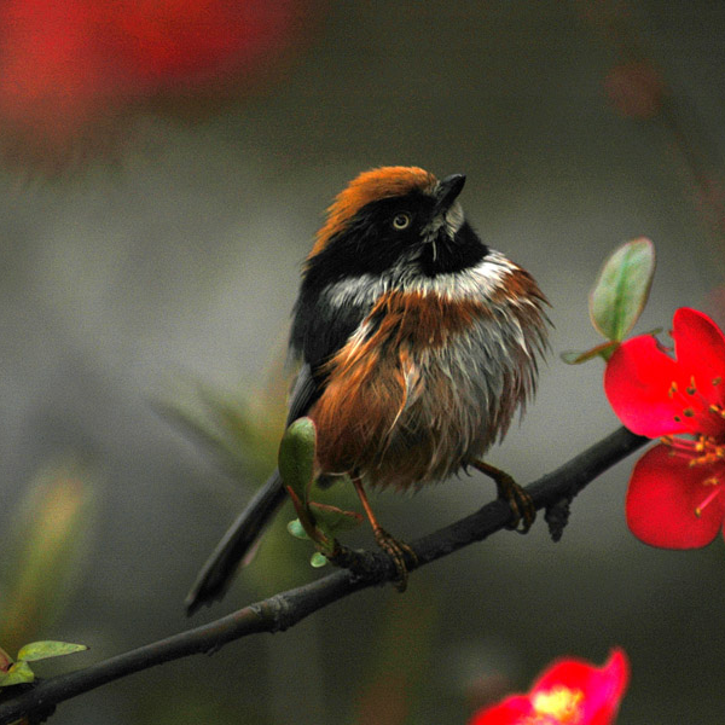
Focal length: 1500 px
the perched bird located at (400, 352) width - 4.7 cm
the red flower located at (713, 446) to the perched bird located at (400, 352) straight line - 6.7 cm
